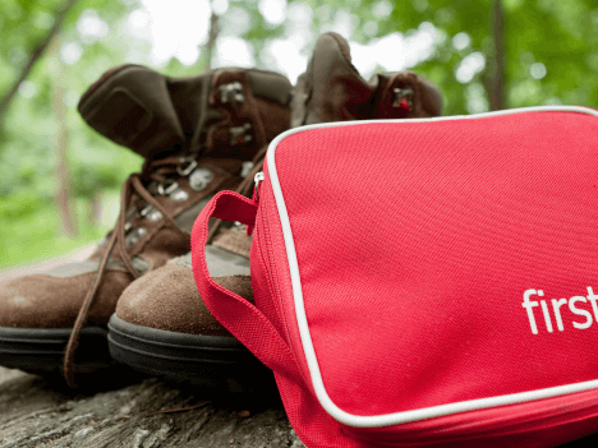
<question>Quick one: depth of the boot toe cap at (47, 300)?</question>
<answer>The boot toe cap at (47, 300) has a depth from the camera of 358mm.</answer>
<question>Could you figure out which of the brown hiking boot at (173, 291) and the white piping trim is farther away?</question>
<answer>Of the brown hiking boot at (173, 291) and the white piping trim, the more remote from the camera is the brown hiking boot.</answer>
<question>I want to know how far the first aid kit is from the camera.</question>
<answer>Seen from the camera, the first aid kit lies at a depth of 249mm.</answer>
<question>If I'm looking through this camera, how far away is the surface at (436, 299)?</question>
<answer>From the viewpoint of this photo, the surface at (436, 299) is 246mm away.</answer>
<question>Can you measure the brown hiking boot at (173, 291) to the white piping trim at (504, 397)?</question>
<answer>The direct distance between the brown hiking boot at (173, 291) and the white piping trim at (504, 397) works out to 172mm.</answer>
<question>Find the depth of the surface at (445, 222).</question>
<answer>The distance between the camera and the surface at (445, 222) comes out to 262mm.</answer>
